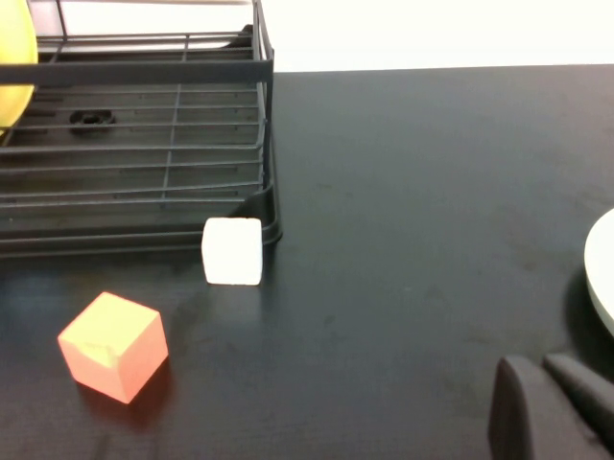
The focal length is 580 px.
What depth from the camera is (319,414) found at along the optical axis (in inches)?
12.34

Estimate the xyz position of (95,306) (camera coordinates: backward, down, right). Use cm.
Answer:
(-31.7, 3.5, -11.4)

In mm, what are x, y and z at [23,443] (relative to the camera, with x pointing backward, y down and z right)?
(-292, 100, -140)

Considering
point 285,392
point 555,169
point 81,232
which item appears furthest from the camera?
point 555,169

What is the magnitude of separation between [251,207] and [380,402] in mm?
159

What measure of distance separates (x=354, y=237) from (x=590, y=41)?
0.472 meters

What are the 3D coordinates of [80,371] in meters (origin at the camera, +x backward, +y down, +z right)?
(-0.319, 0.070, -0.122)

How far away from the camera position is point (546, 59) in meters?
0.705

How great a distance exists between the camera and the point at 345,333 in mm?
355

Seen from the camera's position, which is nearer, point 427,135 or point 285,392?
point 285,392

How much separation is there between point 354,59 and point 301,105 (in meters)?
0.161

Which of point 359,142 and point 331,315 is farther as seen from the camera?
point 359,142

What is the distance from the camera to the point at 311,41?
0.666 m

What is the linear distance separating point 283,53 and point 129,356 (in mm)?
461

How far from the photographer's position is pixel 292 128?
1.729ft

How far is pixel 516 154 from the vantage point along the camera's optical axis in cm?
51.6

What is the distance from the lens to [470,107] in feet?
1.883

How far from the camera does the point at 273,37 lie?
0.660m

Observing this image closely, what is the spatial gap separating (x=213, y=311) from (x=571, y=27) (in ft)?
1.863

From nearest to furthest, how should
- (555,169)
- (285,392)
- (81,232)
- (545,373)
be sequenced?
1. (545,373)
2. (285,392)
3. (81,232)
4. (555,169)

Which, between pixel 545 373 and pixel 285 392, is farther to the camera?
pixel 285 392

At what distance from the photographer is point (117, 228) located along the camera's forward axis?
1.330 feet

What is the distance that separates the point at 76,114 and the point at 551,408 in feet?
1.689
